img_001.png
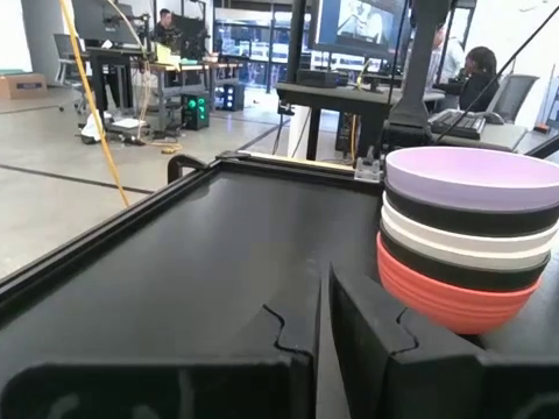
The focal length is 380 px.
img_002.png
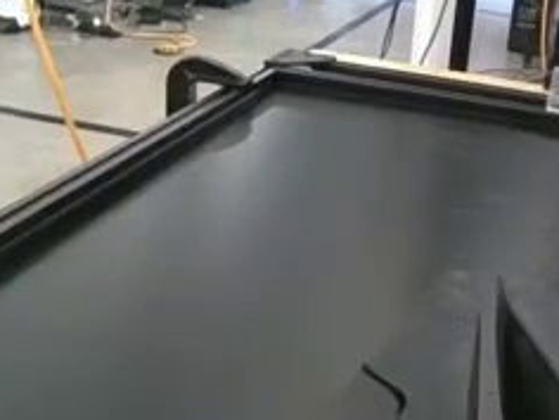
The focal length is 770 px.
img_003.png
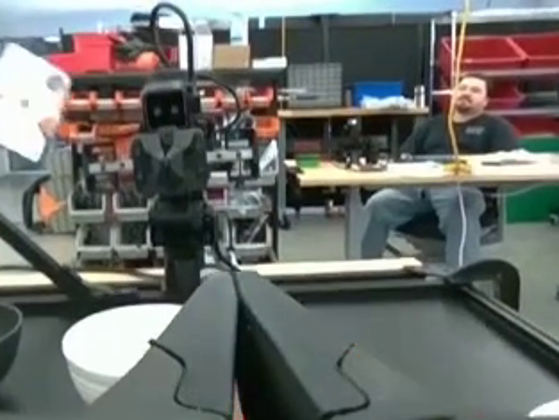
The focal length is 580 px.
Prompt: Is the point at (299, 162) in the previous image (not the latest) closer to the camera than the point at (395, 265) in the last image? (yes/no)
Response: yes

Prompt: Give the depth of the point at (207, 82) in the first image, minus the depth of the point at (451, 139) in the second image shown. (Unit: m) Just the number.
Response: 4.74

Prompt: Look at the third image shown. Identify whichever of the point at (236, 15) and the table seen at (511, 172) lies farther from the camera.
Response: point at (236, 15)

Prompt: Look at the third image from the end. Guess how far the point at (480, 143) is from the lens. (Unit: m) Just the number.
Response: 1.02

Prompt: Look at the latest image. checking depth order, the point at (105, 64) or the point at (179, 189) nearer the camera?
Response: point at (179, 189)

